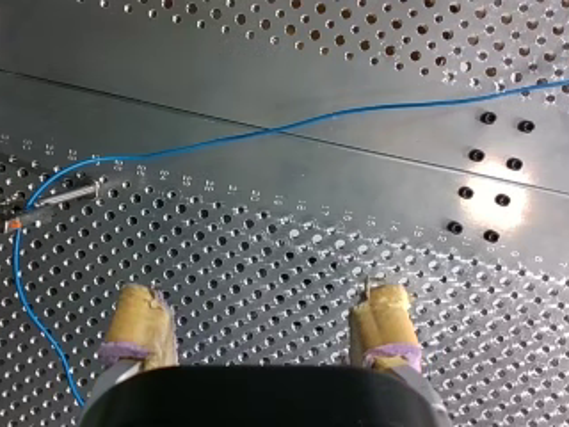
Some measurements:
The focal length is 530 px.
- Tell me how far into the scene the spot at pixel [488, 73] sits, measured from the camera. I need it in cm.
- 43.3cm
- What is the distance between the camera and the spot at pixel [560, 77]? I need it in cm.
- 43.0cm
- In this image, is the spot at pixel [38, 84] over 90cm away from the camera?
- No
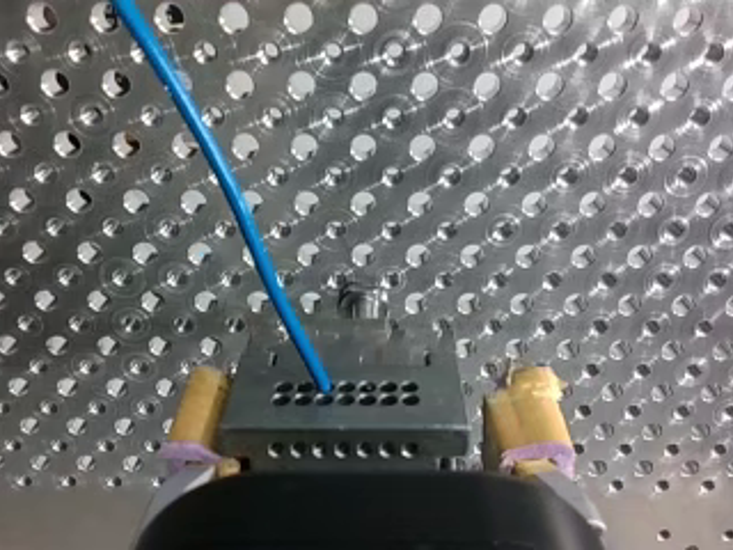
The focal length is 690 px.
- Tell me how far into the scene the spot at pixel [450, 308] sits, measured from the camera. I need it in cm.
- 26.3cm
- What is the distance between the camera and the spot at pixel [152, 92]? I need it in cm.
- 22.7cm
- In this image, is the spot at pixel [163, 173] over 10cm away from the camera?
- Yes
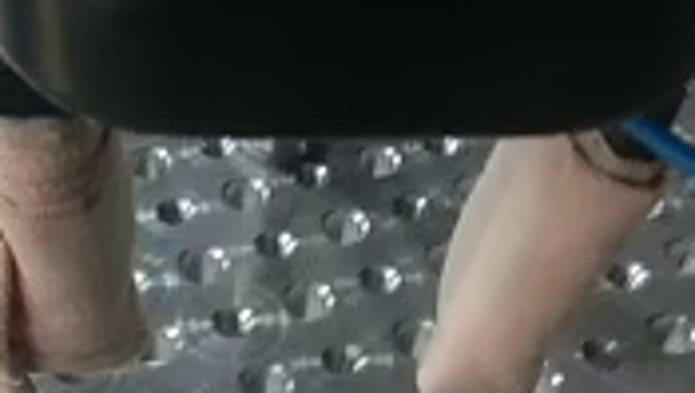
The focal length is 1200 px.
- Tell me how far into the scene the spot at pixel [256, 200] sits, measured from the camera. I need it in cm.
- 22.8cm
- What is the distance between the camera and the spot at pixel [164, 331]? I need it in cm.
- 20.3cm
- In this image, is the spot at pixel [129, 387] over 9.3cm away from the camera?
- Yes
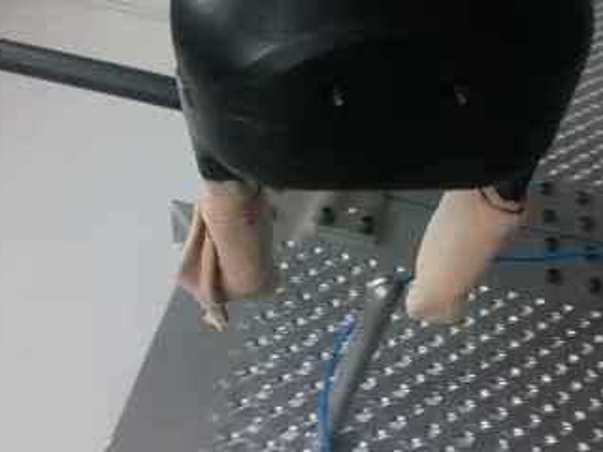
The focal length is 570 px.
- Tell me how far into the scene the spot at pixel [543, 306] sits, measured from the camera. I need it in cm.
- 39.4cm
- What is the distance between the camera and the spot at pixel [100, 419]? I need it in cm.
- 78.4cm
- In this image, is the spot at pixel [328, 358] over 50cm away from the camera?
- No
